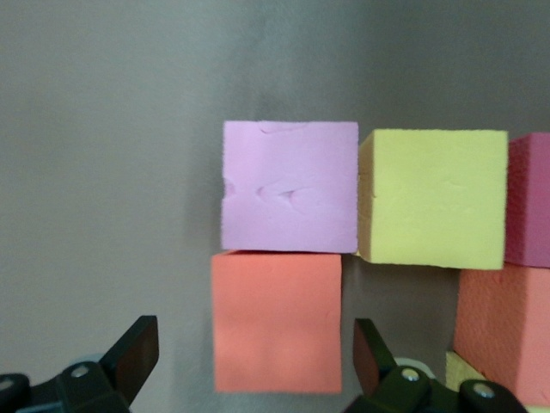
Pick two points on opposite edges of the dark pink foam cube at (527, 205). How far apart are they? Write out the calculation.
Real span ≈ 5.8 cm
Edges: (527, 135), (527, 266)
Span in pixels = 266 - 135 = 131 px
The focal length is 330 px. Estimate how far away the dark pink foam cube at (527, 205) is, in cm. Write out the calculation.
Distance from the camera = focal length × real span / span in pixels = 330 × 5.8 / 131 = 14.6 cm
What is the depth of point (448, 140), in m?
0.148
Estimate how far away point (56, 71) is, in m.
0.220
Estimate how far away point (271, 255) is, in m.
0.151
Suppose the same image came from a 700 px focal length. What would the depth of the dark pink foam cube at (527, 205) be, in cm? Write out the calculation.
Distance from the camera = focal length × real span / span in pixels = 700 × 5.8 / 131 = 31.0 cm
